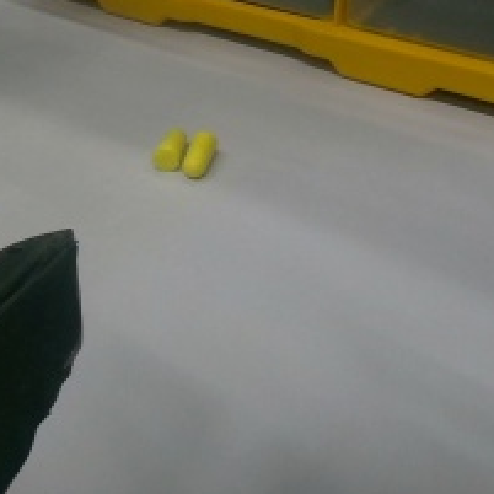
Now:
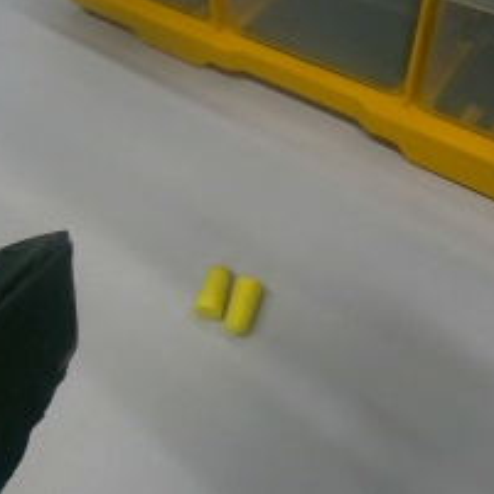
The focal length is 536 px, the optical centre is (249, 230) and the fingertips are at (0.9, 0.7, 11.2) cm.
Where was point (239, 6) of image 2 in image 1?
out of view
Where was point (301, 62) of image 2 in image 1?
[245, 5]
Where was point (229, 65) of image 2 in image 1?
[184, 17]
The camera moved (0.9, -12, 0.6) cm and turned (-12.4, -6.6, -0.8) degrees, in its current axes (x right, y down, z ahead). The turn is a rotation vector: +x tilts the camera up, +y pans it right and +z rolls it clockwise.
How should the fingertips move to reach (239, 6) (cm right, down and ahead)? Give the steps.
Match in image 1: out of view, so can't triangulate
Estimated depth ≈ 29.0 cm
Right of the camera = (x - centre x) × depth / focal length = (239 - 249) × 29.0 / 536 = -0.5 cm
Down from the camera = (y - centre y) × depth / focal length = (6 - 230) × 29.0 / 536 = -12.1 cm
From the fingertips = (right, down, depth) - fingertips = (-0.5, -12.1, 29.0) - (0.9, 0.7, 11.2) = (-1.4, -12.8, 17.8) cm
Between the fingers? no
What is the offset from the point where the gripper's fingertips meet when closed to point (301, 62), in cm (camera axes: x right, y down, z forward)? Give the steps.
Match in image 1: (245, 5)
Lens distortion: small
Without the rotation = (245, 5) rotated by (12.4, 6.6, 0.8) degrees = (315, -150)
Parallax in y = -150 - 62 = -212 px
Pixels from centre = -150 - 230 = -380 px
Depth = (focal length × move down - pixels from centre × move ahead) / parallax = (536 × (-12) - (-380) × 0.6) / (-212) = (-6432 - (-228)) / (-212) = -6204 / (-212) = 29.3 cm
Right of the camera = (x - centre x) × depth / focal length = (301 - 249) × 29.3 / 536 = 2.8 cm
Down from the camera = (y - centre y) × depth / focal length = (62 - 230) × 29.3 / 536 = -9.2 cm
From the fingertips = (right, down, depth) - fingertips = (2.8, -9.2, 29.3) - (0.9, 0.7, 11.2) = (1.9, -9.9, 18.1) cm
Between the fingers? no
